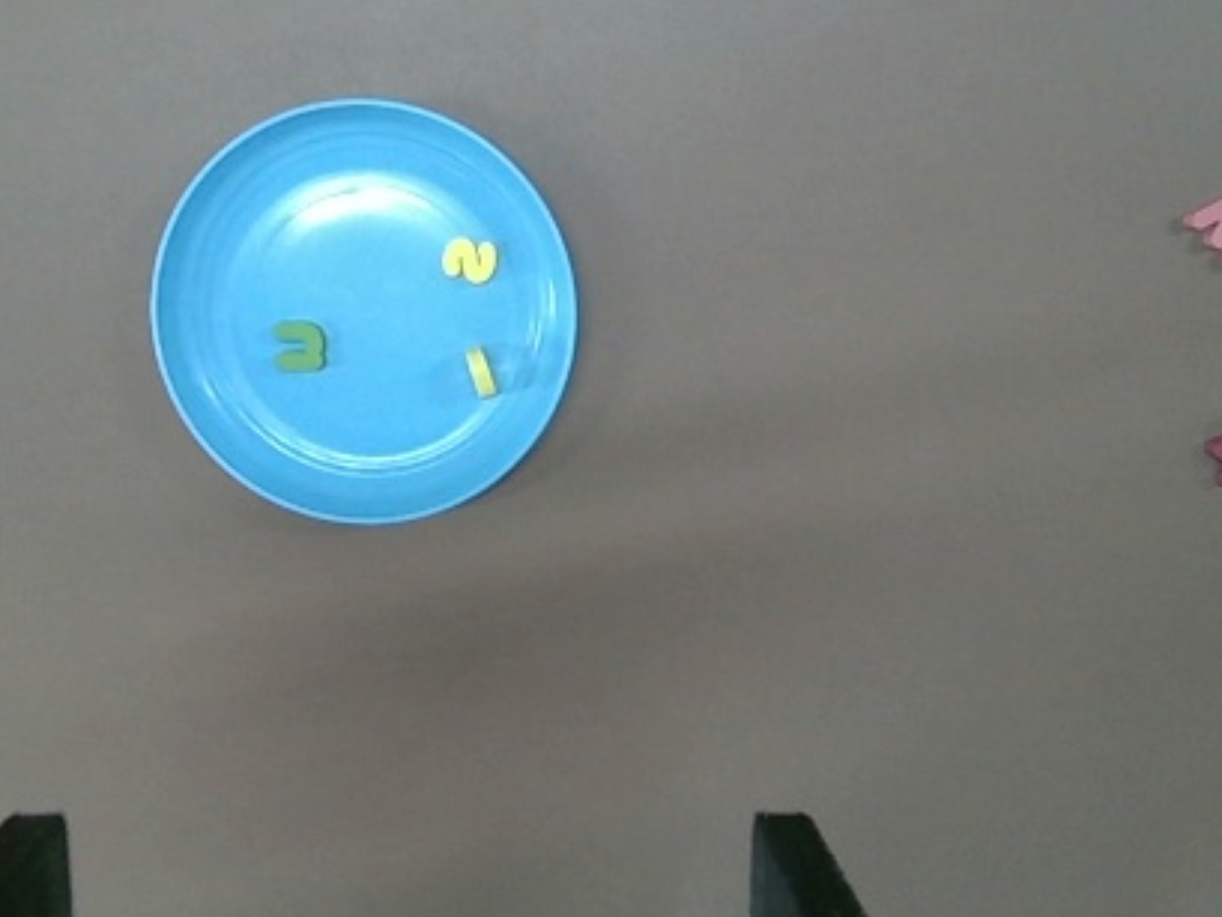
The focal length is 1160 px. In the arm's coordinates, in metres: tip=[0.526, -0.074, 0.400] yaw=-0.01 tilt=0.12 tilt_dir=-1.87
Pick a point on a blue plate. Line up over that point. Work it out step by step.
Blue plate: pixel (368, 374)
Where the gripper would land: (494, 358)
Offset right in the picture ~ -0.060 m
Offset up in the picture ~ -0.007 m
Picture right, in the arm's axes = (cos(yaw), sin(yaw)) = (cos(-0.01), sin(-0.01)) = (1.000, -0.010)
Picture up, in the arm's axes = (-sin(yaw), cos(yaw)) = (0.010, 1.000)
Move = offset right * picture right + offset up * picture up = -0.060 * (1.000, -0.010) + (-0.007) * (0.010, 1.000) = (-0.060, -0.006) m
Target = tip + move = (0.526, -0.074) + (-0.060, -0.006) = (0.466, -0.080) m
Distance to move = sqrt((-0.060)**2 + (-0.006)**2) = 0.060 m
Already lined up (within 0.02 m)? 0.060 >= 0.02, so no
